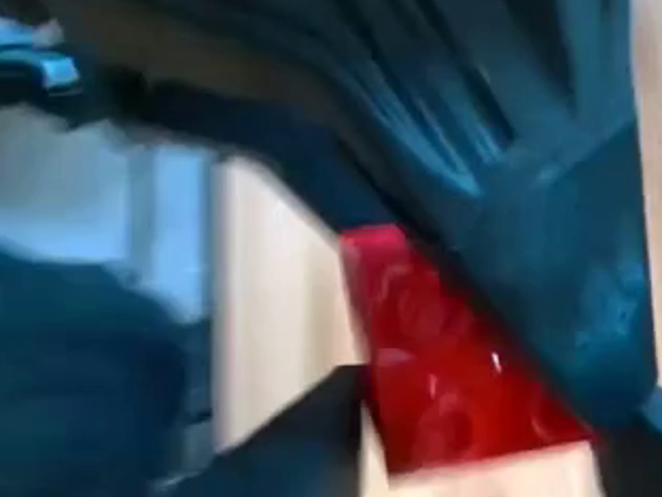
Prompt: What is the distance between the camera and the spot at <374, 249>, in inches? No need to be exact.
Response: It's roughly 4 in from the lens.

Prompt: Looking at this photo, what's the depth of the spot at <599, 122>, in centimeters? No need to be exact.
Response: Depth: 8 cm.

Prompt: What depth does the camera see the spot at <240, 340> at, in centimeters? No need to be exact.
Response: Roughly 57 cm.

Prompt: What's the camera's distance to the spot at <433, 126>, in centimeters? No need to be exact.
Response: It's about 8 cm away.

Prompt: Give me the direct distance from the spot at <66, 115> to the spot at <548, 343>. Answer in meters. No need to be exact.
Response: Around 0.83 m.

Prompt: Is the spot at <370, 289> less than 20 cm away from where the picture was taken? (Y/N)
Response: Y

